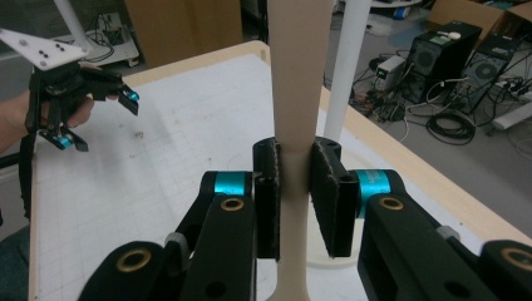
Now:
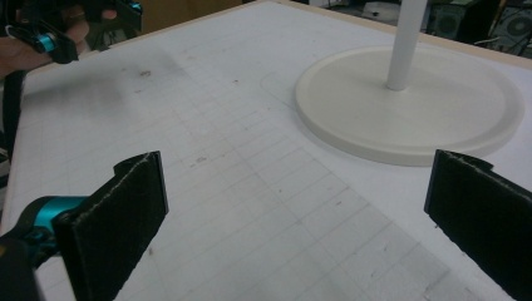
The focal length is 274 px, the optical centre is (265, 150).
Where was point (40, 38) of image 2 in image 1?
[61, 140]
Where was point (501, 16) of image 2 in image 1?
[472, 59]
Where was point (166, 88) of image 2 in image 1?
[155, 157]
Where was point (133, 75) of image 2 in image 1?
[129, 135]
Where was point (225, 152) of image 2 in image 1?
hidden
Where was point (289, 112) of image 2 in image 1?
hidden
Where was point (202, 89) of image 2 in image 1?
[183, 164]
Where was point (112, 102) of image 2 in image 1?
[111, 165]
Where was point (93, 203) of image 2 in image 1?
on the gripper
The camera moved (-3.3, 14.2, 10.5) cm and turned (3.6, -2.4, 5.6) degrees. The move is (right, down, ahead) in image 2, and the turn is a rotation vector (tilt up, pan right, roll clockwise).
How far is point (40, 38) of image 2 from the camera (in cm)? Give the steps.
In image 1: (61, 140)
Lens distortion: small
Without the rotation = (61, 140) rotated by (-3.6, 2.4, -5.6) degrees = (79, 176)
Parallax in y = 176 - 38 = 138 px
Pixels from centre = 176 - 150 = 26 px
Depth = (focal length * move down - pixels from centre * move ahead) / parallax = (274 * 14.2 - 26 * 10.5) / 138 = (3890.8 - 273) / 138 = 3617.8 / 138 = 26.2 cm
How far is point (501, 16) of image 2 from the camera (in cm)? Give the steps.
In image 1: (472, 59)
Lens distortion: small
Without the rotation = (472, 59) rotated by (-3.6, 2.4, -5.6) degrees = (477, 55)
Parallax in y = 55 - 16 = 39 px
Pixels from centre = 55 - 150 = -95 px
Depth = (focal length * move down - pixels from centre * move ahead) / parallax = (274 * 14.2 - (-95) * 10.5) / 39 = (3890.8 - (-997.5)) / 39 = 4888.3 / 39 = 125.3 cm
